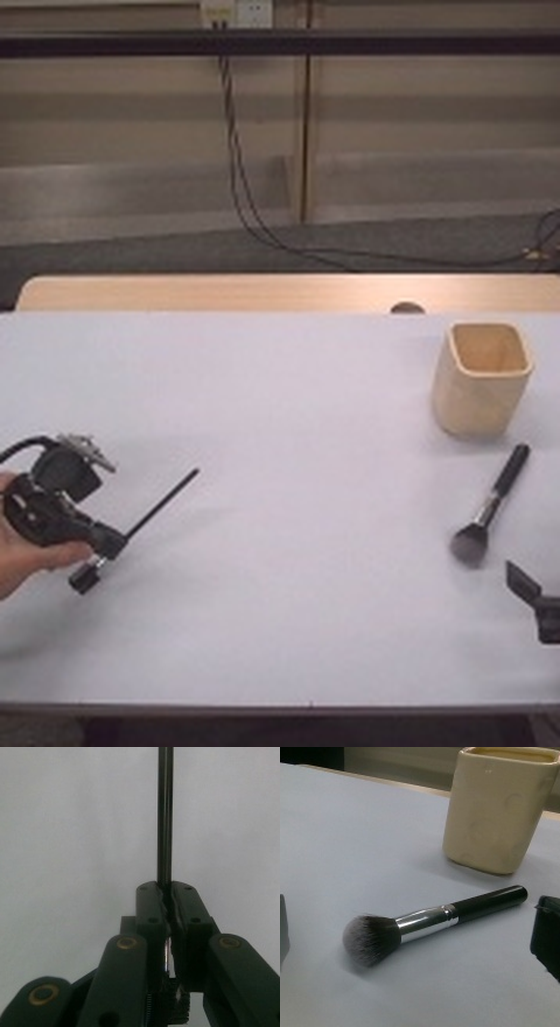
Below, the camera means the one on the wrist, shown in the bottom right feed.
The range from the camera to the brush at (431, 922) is 192 mm.
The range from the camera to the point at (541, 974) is 184 mm.
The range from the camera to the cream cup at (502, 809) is 230 mm.
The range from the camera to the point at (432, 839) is 327 mm.
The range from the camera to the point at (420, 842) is 319 mm.
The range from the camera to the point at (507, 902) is 227 mm.
